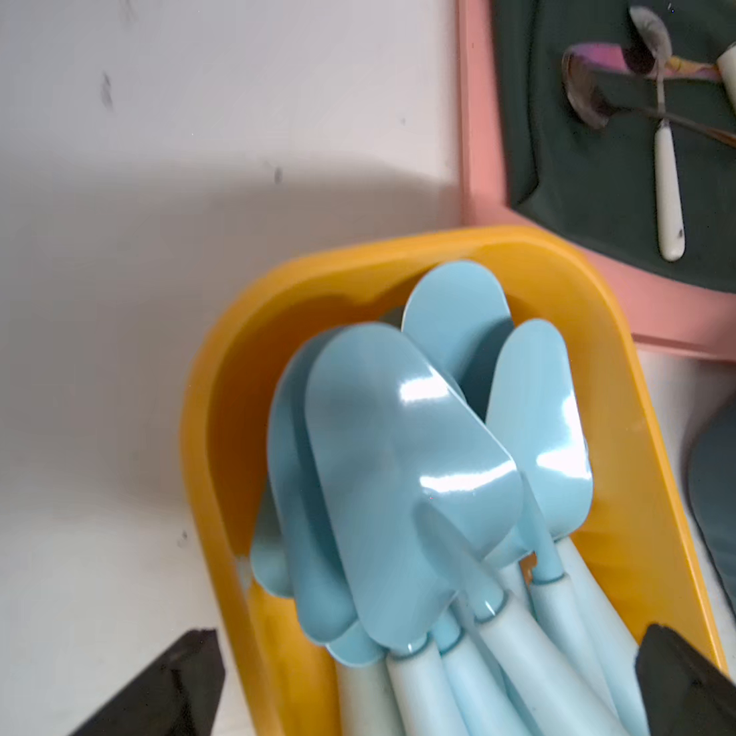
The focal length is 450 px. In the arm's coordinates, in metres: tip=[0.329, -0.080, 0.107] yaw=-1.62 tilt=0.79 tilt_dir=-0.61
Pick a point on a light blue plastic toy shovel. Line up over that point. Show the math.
Light blue plastic toy shovel: at (422, 486)
Going straight down, the gripper lands at: (363, 600)
Gap right in the image ≈ 0.016 m
Gap up in the image ≈ 0.030 m
Image right, in the arm's axes = (cos(yaw), sin(yaw)) = (cos(-1.62), sin(-1.62)) = (-0.049, -0.999)
Image up, in the arm's axes = (-sin(yaw), cos(yaw)) = (0.999, -0.049)
Move = gap right * image right + gap up * image up = 0.016 * (-0.049, -0.999) + 0.030 * (0.999, -0.049) = (0.029, -0.017) m
New position = tip + move = (0.329, -0.080) + (0.029, -0.017) = (0.358, -0.097) m
Distance to move = sqrt(0.029^2 + (-0.017)^2) = 0.034 m
Lined up before moving (within 0.02 m)? 0.034 >= 0.02, so no
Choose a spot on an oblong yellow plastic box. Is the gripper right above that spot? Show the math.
Oblong yellow plastic box: at (333, 288)
Going straight down, the gripper lands at: (363, 600)
Gap right in the image ≈ -0.012 m
Gap up in the image ≈ 0.086 m
Image right, in the arm's axes = (cos(yaw), sin(yaw)) = (cos(-1.62), sin(-1.62)) = (-0.049, -0.999)
Image up, in the arm's axes = (-sin(yaw), cos(yaw)) = (0.999, -0.049)
Move = gap right * image right + gap up * image up = -0.012 * (-0.049, -0.999) + 0.086 * (0.999, -0.049) = (0.087, 0.008) m
New position = tip + move = (0.329, -0.080) + (0.087, 0.008) = (0.416, -0.072) m
Distance to move = sqrt(0.087^2 + 0.008^2) = 0.087 m
Lined up (within 0.02 m)? 0.087 >= 0.02, so no
